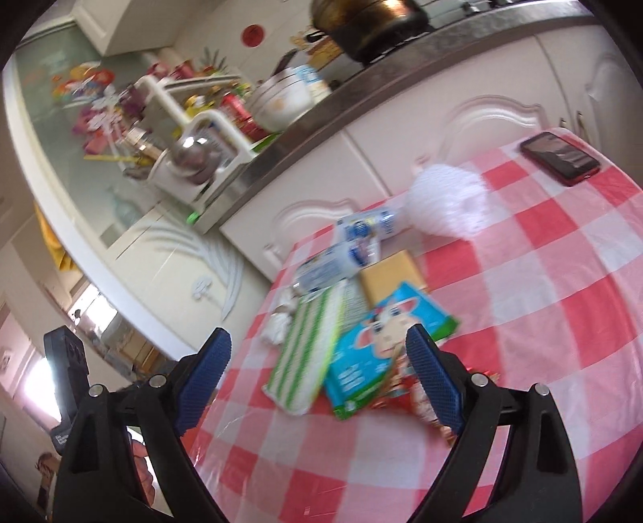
viewer distance to pixel x=454, y=97:
27cm
more distant of pixel x=236, y=237 / pixel x=384, y=194:
Pixel x=236, y=237
closest between pixel x=260, y=106 and pixel x=199, y=345:
Pixel x=260, y=106
depth reading for pixel x=438, y=199:
20cm
dist pixel x=199, y=345 to pixel x=214, y=461:
38cm
